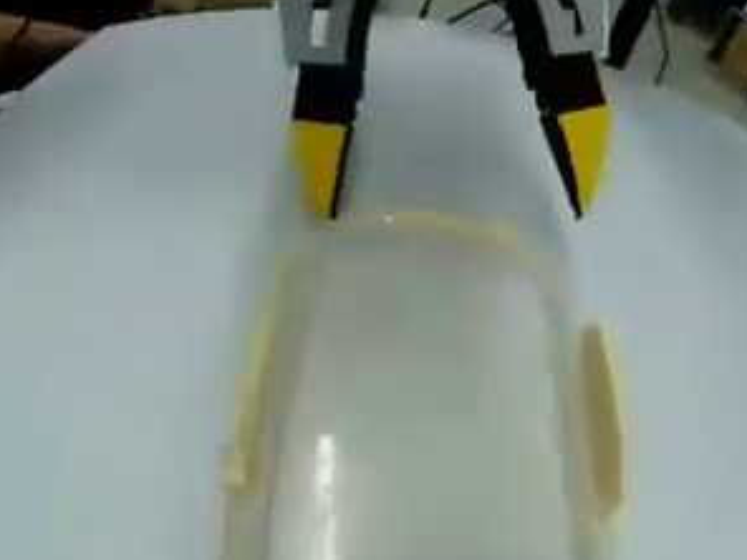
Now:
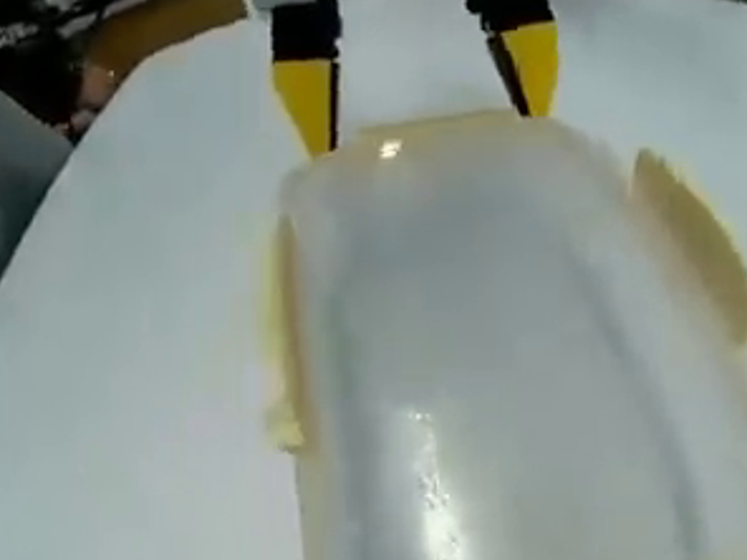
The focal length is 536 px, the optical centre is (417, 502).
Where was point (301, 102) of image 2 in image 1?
moved
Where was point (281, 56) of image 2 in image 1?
moved
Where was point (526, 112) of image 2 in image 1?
moved
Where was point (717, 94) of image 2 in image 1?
out of view
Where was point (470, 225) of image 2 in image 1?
out of view
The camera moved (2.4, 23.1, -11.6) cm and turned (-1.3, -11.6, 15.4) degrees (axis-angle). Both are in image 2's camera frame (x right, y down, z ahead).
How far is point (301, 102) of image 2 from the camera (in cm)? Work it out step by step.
Match in image 1: it moved, so can't triangulate
Depth by eye ≈ 14.1 cm
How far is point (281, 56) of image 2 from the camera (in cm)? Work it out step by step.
Match in image 1: it moved, so can't triangulate
Depth by eye ≈ 12.6 cm
